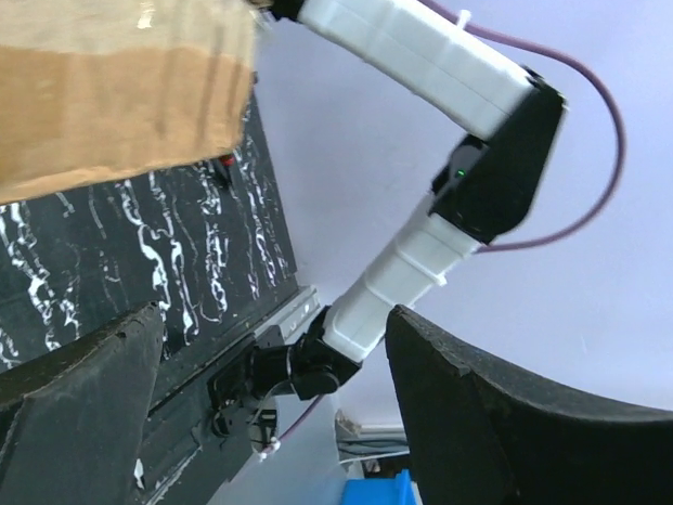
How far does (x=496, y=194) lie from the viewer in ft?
1.314

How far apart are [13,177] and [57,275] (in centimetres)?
26.8

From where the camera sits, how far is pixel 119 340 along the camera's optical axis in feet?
0.335

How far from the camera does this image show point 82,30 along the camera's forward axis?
11.5 centimetres

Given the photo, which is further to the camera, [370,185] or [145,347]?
[370,185]

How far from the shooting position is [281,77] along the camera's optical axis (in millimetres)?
797

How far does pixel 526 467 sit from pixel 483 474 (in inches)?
0.59

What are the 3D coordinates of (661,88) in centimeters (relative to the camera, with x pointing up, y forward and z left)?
(21.9, 67.7, -43.0)

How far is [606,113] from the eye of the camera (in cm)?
70.4

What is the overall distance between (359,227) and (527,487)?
754mm

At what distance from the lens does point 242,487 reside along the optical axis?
20.79 inches

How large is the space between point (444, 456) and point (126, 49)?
135mm

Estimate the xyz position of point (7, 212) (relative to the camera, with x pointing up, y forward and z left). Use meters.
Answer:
(0.028, 0.304, 0.233)

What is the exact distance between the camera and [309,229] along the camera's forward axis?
835 mm

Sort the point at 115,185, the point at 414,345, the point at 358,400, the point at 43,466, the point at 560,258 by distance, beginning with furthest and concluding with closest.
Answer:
the point at 358,400
the point at 560,258
the point at 115,185
the point at 414,345
the point at 43,466

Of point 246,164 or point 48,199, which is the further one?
point 246,164

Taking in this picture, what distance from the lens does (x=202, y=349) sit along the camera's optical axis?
50.7 cm

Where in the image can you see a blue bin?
(376, 494)
